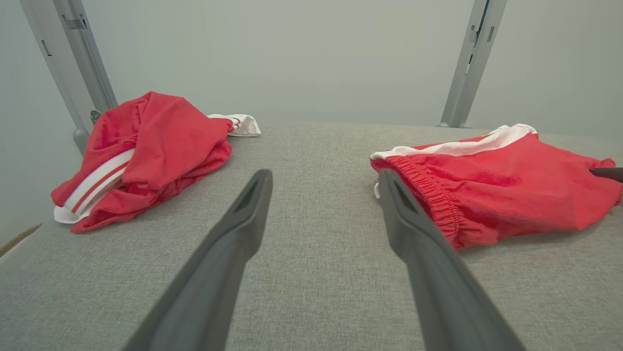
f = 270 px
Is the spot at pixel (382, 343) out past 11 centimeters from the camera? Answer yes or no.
yes

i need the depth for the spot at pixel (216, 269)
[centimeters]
around 6.7 centimeters

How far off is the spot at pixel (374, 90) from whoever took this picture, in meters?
around 0.725 meters

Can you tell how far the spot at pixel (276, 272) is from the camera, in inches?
around 8.6 inches

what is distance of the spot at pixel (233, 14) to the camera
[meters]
around 0.638 meters

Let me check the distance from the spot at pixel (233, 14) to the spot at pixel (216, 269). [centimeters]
around 72.8 centimeters

